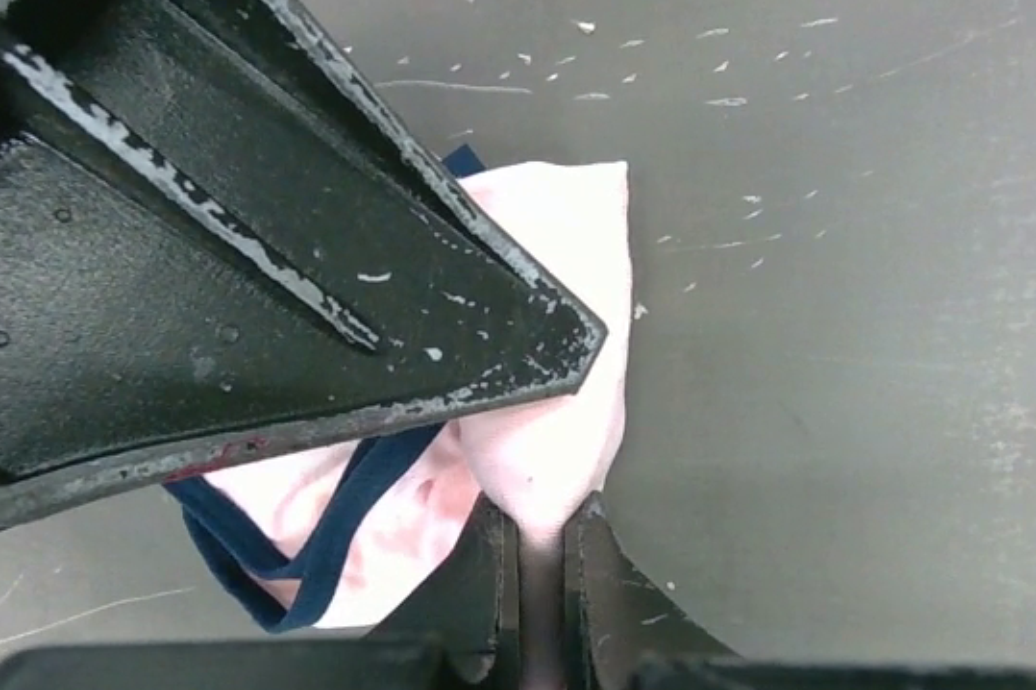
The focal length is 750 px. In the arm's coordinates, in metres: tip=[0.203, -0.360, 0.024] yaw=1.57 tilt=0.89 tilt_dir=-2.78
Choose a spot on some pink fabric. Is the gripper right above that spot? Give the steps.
Pink fabric: pixel (541, 454)
Going straight down, the gripper lands at: (565, 502)
Error right in the image ≈ 0.011 m, after correcting for the viewing angle (in raw pixels, the point is left of the landing spot)
Error up in the image ≈ 0.014 m
Image right, in the arm's axes = (cos(yaw), sin(yaw)) = (cos(1.57), sin(1.57)) = (0.001, 1.000)
Image up, in the arm's axes = (-sin(yaw), cos(yaw)) = (-1.000, 0.001)
Move = error right × image right + error up × image up = 0.011 × (0.001, 1.000) + 0.014 × (-1.000, 0.001) = (-0.014, 0.011) m
Target = tip + move = (0.203, -0.360) + (-0.014, 0.011) = (0.189, -0.349) m
Length of the move = √((-0.014)² + 0.011²) = 0.018 m
Lined up (within 0.02 m)? 0.018 < 0.02, so yes
